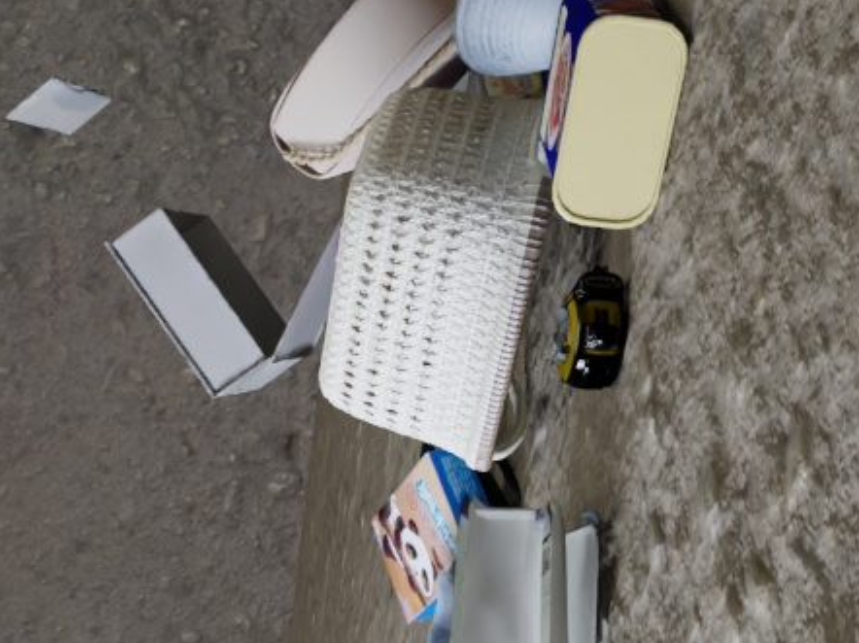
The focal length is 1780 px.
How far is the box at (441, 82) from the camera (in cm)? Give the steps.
Endpoints: (469, 73), (330, 242)
Actual size ≈ 18.2 cm
Size in pixels = √((469 - 330)² + (242 - 73)²) = 219 px
Depth = focal length · actual size / size in pixels = 1780 · 18.2 / 219 = 147.9 cm
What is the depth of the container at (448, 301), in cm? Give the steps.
Endpoints: (477, 84), (400, 436)
Actual size ≈ 23.6 cm
Size in pixels = √((477 - 400)² + (436 - 84)²) = 360 px
Depth = focal length · actual size / size in pixels = 1780 · 23.6 / 360 = 116.7 cm
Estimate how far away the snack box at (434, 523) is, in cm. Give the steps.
Endpoints: (477, 472), (401, 612)
Actual size ≈ 11.7 cm
Size in pixels = √((477 - 401)² + (612 - 472)²) = 159 px
Depth = focal length · actual size / size in pixels = 1780 · 11.7 / 159 = 131.0 cm
